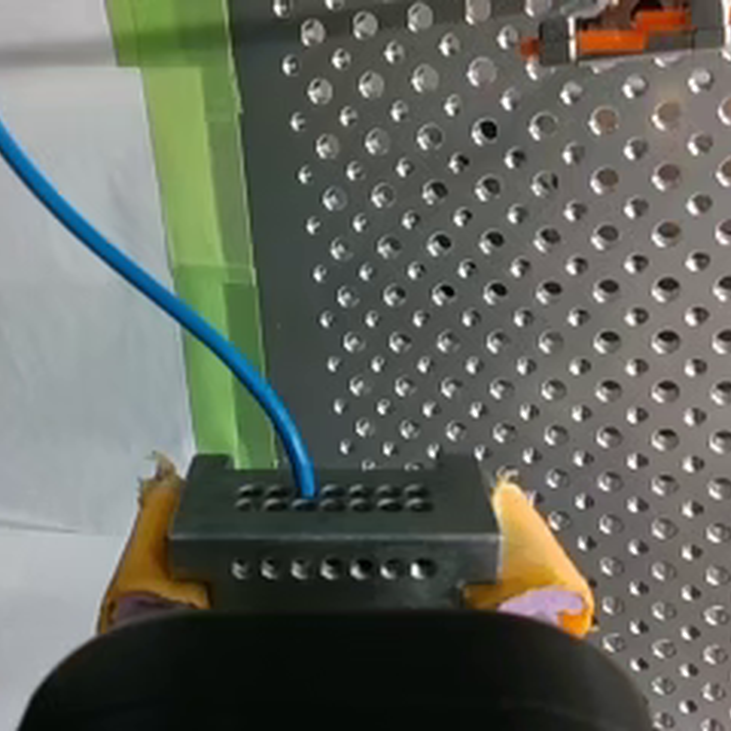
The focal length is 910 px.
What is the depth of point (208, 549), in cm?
11.4
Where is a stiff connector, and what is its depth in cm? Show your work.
Pixel: (339, 516)
Endpoints: (169, 533), (497, 533)
Size in the image = 497 - 169 = 328 px
Physical size ≈ 4.1 cm
Depth = focal length * physical size / size in the image = 910 * 4.1 / 328 = 11.4 cm
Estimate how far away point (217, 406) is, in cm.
42.0
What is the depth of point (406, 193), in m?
0.346
